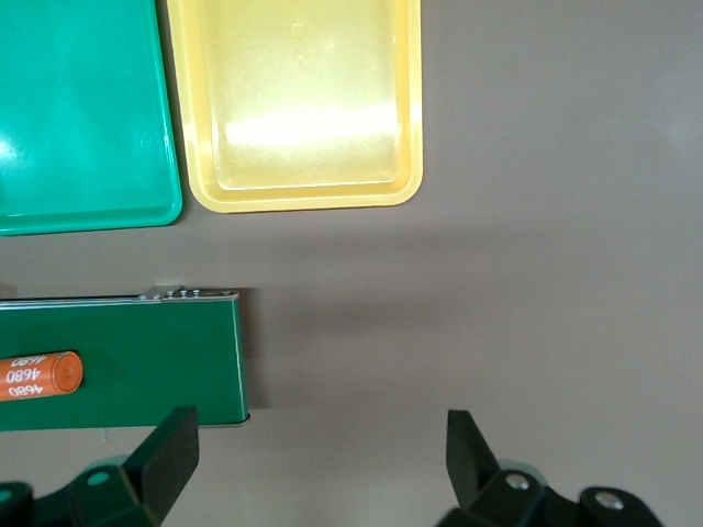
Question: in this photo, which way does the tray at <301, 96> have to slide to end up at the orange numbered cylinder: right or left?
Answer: left

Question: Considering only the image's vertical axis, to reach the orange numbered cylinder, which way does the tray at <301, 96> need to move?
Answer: down

